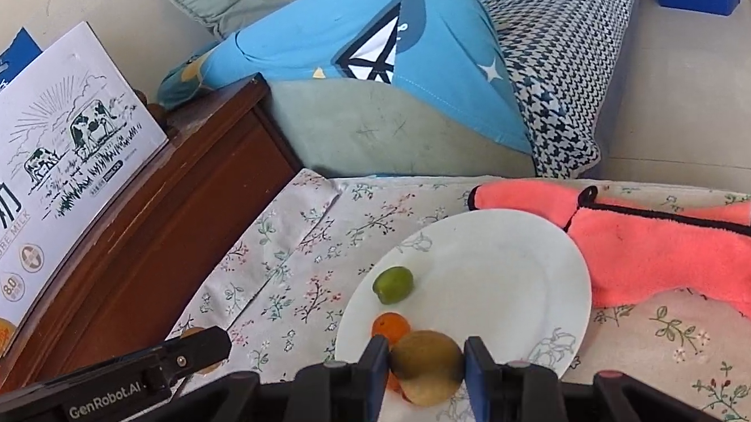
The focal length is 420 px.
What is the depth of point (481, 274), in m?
0.339
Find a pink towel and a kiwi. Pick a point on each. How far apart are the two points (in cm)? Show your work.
Pink towel: pixel (727, 252), depth ≈ 21.4 cm
Kiwi: pixel (428, 360), depth ≈ 12.8 cm
Offset across the image ≈ 19.1 cm
Depth offset = 21.4 − 12.8 = 8.6 cm
Total distance = √(offset across the image² + depth offset²) = √(19.1² + 8.6²) = 20.9 cm
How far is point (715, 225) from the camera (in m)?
0.223
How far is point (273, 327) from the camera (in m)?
0.408
